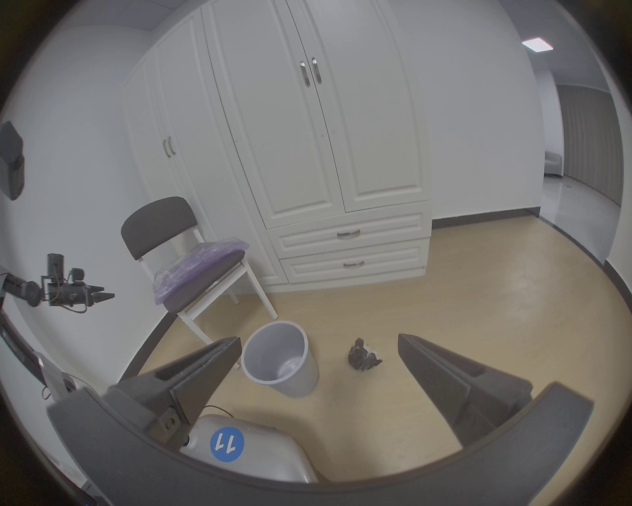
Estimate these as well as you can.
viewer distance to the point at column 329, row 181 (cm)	67.8
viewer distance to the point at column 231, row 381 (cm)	61.9
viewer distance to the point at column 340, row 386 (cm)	53.1
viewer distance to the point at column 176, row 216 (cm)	71.6
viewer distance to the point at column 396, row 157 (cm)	58.3
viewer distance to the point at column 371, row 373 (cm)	54.3
